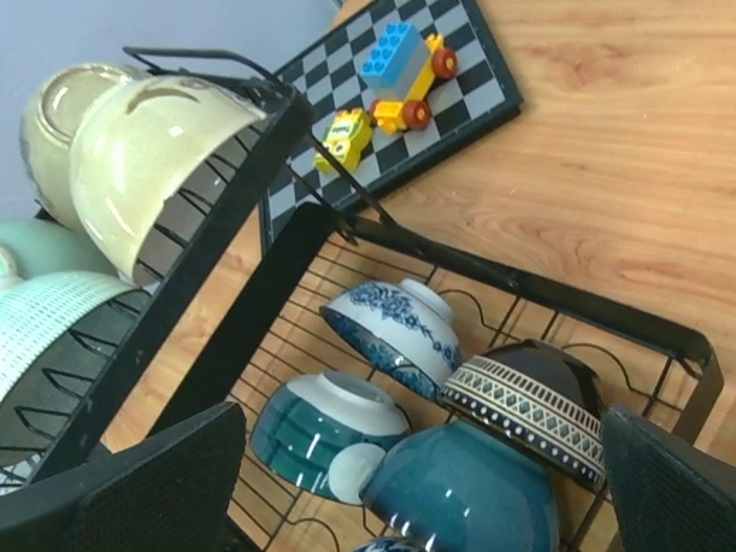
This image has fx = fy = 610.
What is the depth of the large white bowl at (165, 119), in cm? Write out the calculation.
True span ~ 9.6 cm
Opposite edges: (90, 236), (205, 81)
Apparent span = sqrt((205 - 90)**2 + (236 - 81)**2) = 193 px
Distance from the camera = focal length * true span / apparent span = 610 * 9.6 / 193 = 30.3 cm
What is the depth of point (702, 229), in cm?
44.3
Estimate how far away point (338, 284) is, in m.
0.582
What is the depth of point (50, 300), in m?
0.281
